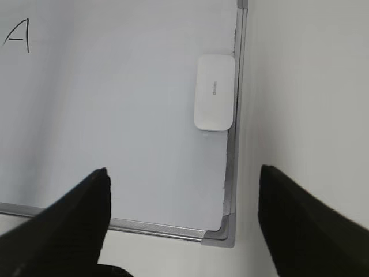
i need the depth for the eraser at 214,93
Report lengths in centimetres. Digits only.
45.2

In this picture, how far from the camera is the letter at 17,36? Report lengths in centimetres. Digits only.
56.1

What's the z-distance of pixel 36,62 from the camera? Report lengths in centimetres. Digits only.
53.8

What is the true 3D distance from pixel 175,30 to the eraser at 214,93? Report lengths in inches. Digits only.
6.3

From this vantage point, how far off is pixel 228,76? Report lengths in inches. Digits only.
17.9

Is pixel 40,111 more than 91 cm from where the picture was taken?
No.

